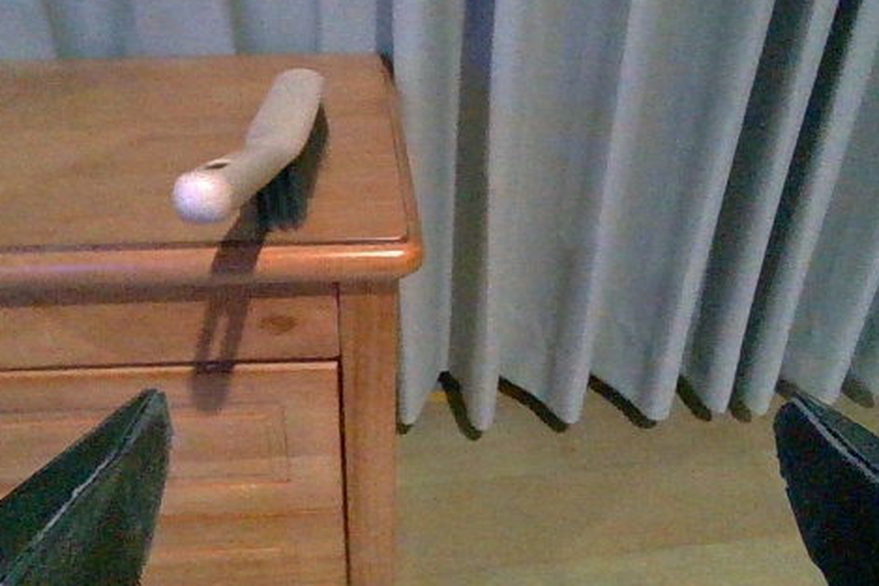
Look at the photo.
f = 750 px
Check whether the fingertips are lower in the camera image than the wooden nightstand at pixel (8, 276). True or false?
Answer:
True.
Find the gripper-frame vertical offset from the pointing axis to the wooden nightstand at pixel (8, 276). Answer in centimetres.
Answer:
Down 15.5cm.
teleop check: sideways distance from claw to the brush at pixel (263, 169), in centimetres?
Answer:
Left 8.9cm.
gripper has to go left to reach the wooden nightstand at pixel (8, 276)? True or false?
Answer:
True.
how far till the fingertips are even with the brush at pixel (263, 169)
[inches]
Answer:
About 12.1in.
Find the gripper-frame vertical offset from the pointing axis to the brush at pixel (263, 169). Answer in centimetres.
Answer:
Down 9.9cm.
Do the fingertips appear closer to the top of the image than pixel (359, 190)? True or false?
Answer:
False.
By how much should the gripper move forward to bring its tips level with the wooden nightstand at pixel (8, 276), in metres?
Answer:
About 0.285m.
